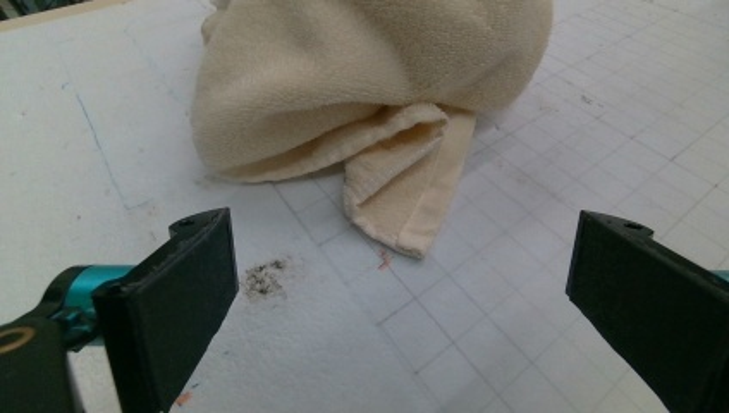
Looking through the camera, the towel seen at column 361, row 88 is about 16.8 cm away.
The z-distance from the camera to the spot at column 532, row 271 is 17.2 cm.
Measured from the camera, the closer of the spot at column 367, row 128 and the spot at column 453, row 334 is the spot at column 453, row 334.
The depth of the spot at column 681, row 303 is 6.4 cm.
Between the spot at column 623, row 272 and the spot at column 351, row 338, the one closer to the camera is the spot at column 623, row 272.
